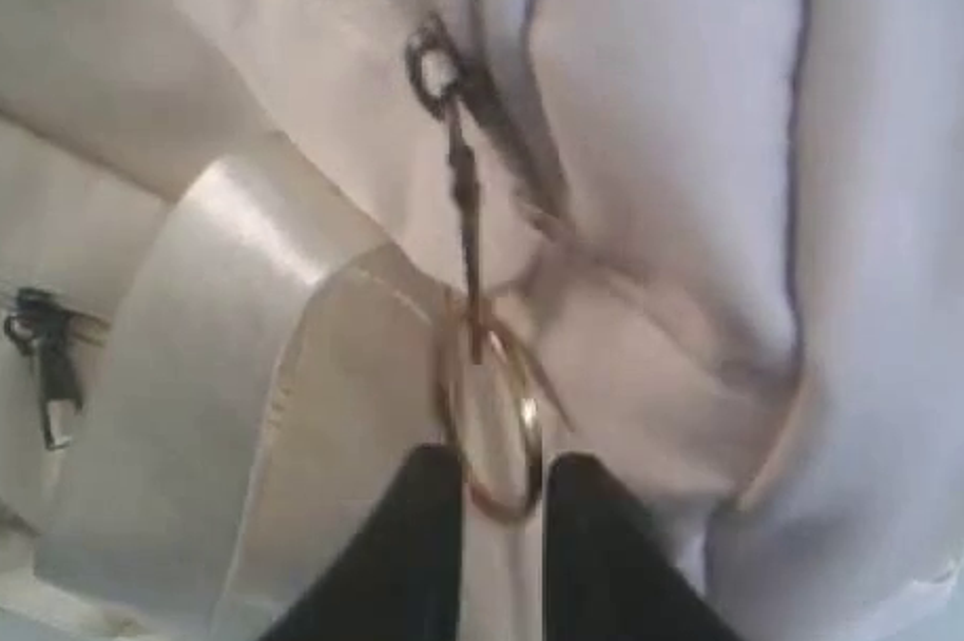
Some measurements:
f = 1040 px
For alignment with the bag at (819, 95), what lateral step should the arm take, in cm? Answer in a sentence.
The TCP must translate sideways to align with the bag at (819, 95), by 4.8 cm right.

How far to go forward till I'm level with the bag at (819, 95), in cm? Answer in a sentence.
In the gripper's forward direction, the gap from the tips to the bag at (819, 95) measures 5.2 cm.

